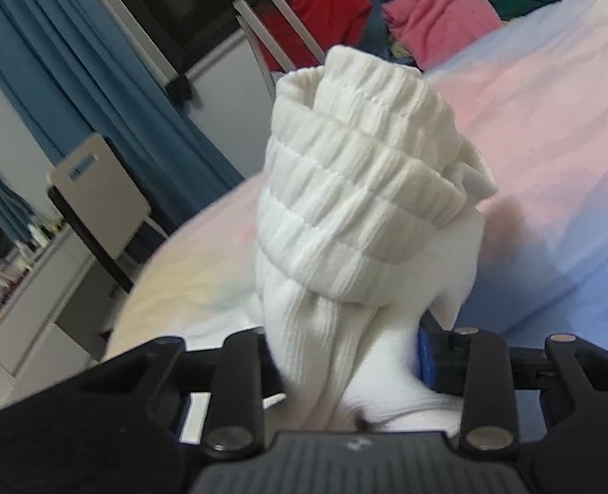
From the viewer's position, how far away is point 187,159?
181.4 centimetres

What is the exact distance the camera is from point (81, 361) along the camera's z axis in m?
1.18

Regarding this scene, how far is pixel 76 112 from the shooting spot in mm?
1727

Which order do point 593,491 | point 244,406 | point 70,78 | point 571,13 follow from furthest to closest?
point 70,78 → point 571,13 → point 244,406 → point 593,491

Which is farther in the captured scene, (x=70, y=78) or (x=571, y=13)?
(x=70, y=78)

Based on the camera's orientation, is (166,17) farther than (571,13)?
Yes

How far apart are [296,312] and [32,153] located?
2174 millimetres

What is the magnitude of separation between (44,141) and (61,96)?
0.24m

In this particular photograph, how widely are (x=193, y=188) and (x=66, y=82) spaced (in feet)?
2.45

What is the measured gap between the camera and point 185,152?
1.80 metres

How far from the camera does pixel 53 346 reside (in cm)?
111.7

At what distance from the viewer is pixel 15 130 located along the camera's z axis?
1.74 meters

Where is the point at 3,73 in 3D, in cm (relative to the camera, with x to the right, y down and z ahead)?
(-142.7, -75.5, 161.1)

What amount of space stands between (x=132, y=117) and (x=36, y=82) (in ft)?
1.75

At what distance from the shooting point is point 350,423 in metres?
0.11

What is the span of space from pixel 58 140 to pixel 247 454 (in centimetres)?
213.2

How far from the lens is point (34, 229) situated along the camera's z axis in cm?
159.6

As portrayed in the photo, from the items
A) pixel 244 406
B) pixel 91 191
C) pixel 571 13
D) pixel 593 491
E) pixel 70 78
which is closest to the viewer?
pixel 593 491

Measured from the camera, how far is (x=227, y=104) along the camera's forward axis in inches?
69.72

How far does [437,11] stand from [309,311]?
1269 mm

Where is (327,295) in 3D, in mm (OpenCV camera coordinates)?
(6, 12, 114)

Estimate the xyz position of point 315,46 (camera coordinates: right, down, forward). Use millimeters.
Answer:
(23, -554, 1153)
